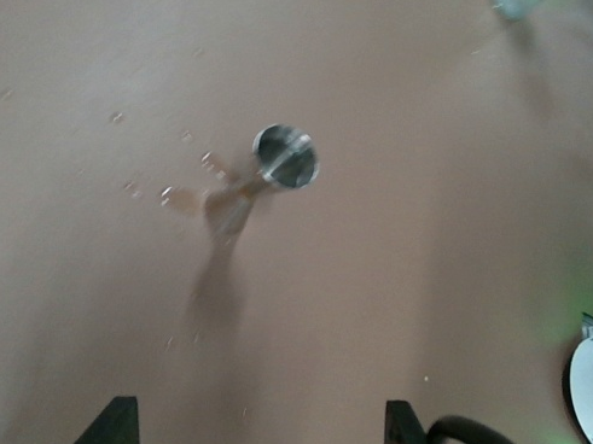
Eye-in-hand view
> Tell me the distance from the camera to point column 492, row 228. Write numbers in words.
Fifty-nine centimetres
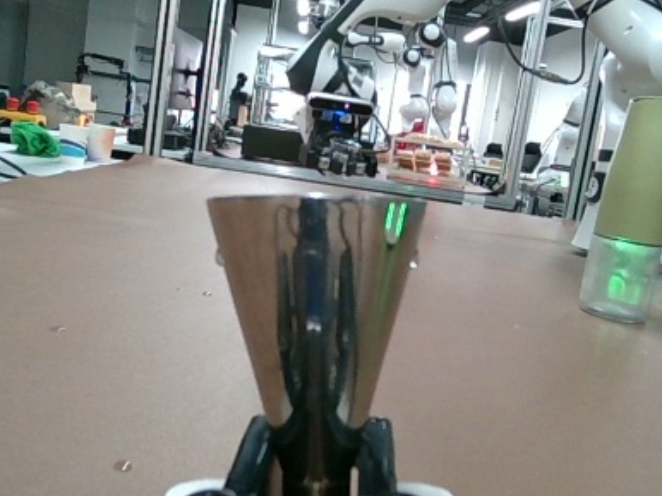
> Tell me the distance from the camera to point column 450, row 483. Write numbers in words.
Thirty centimetres
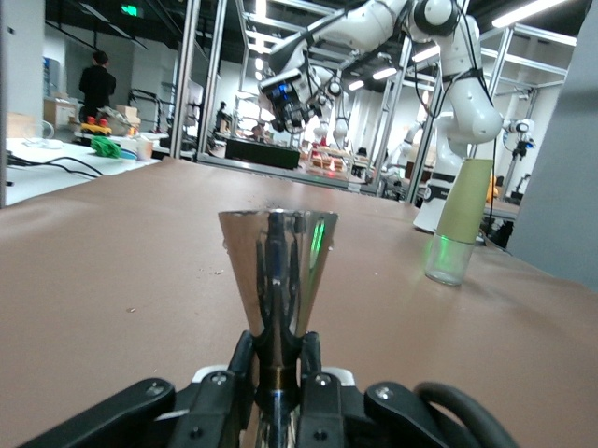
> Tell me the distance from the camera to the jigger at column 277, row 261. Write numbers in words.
Twelve centimetres
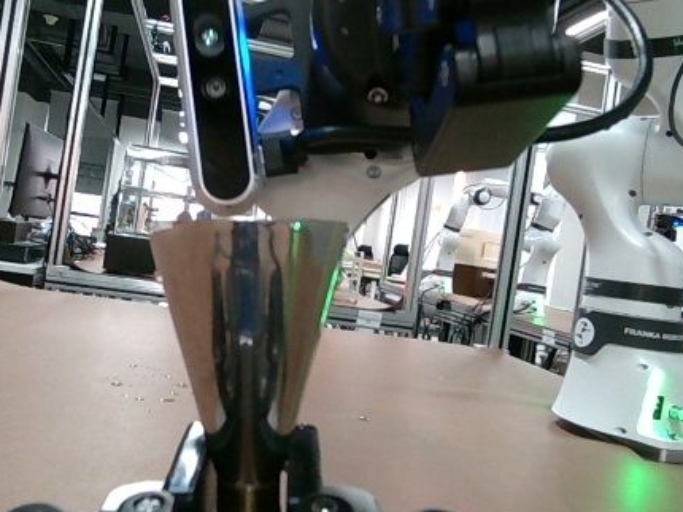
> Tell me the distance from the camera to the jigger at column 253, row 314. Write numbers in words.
Thirteen centimetres
